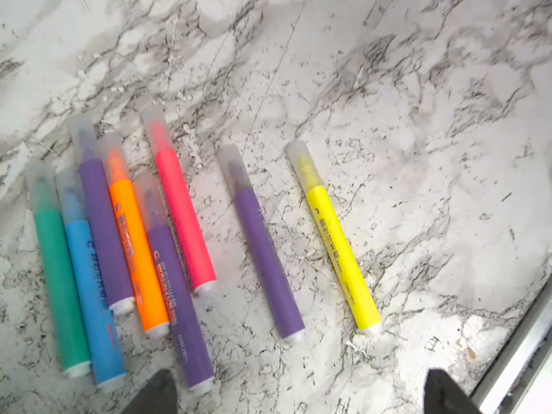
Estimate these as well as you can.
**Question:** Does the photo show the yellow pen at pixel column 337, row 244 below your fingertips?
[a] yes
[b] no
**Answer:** b

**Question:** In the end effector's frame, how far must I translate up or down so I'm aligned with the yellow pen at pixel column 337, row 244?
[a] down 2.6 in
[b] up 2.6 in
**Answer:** a

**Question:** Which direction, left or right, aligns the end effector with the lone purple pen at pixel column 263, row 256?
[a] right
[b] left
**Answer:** b

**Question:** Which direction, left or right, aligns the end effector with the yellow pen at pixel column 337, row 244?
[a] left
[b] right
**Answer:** b

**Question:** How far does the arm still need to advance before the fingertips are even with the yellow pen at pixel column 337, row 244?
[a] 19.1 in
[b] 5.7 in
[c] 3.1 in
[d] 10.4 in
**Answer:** b

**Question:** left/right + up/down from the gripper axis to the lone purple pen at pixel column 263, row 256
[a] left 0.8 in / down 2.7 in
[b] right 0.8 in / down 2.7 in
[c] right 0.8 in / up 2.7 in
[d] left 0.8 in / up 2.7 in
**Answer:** a

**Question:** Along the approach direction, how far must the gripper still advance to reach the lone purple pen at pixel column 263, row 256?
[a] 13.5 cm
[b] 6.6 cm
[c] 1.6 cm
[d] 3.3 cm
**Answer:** a

